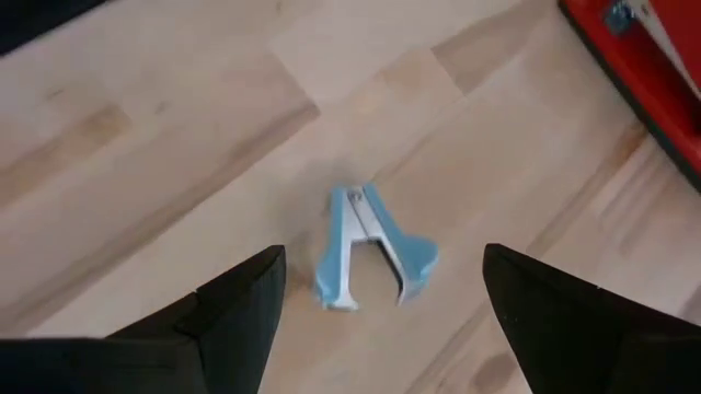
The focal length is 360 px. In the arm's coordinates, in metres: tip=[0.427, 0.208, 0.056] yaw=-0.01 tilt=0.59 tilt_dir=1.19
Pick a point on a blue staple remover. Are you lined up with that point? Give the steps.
Blue staple remover: at (364, 223)
Going straight down, the gripper lands at: (347, 260)
Error right in the picture ≈ 0.004 m
Error up in the picture ≈ 0.016 m
Picture right, in the arm's axes = (cos(yaw), sin(yaw)) = (cos(-0.01), sin(-0.01)) = (1.000, -0.010)
Picture up, in the arm's axes = (-sin(yaw), cos(yaw)) = (0.010, 1.000)
Move = error right * picture right + error up * picture up = 0.004 * (1.000, -0.010) + 0.016 * (0.010, 1.000) = (0.004, 0.016) m
New position = tip + move = (0.427, 0.208) + (0.004, 0.016) = (0.431, 0.224) m
Length of the move = sqrt(0.004^2 + 0.016^2) = 0.016 m
Lined up (within 0.02 m)? 0.016 < 0.02, so yes
